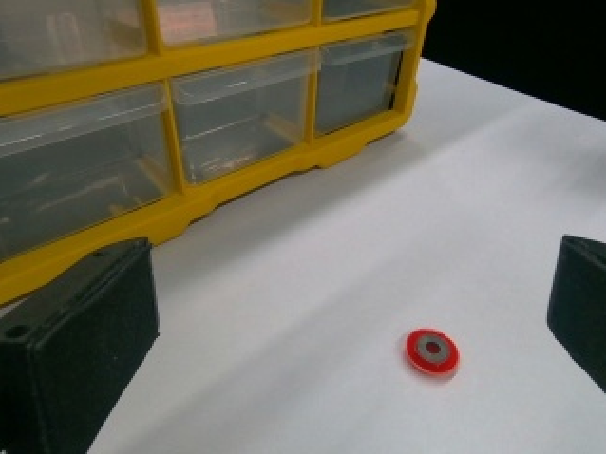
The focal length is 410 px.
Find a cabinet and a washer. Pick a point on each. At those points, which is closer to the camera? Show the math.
Cabinet: pixel (141, 141), depth ≈ 25.2 cm
Washer: pixel (432, 352), depth ≈ 22.6 cm
Comparison: 22.6 < 25.2
Closer to the camera: washer
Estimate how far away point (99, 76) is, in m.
0.210
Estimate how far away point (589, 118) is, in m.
0.498
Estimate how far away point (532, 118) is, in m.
0.486
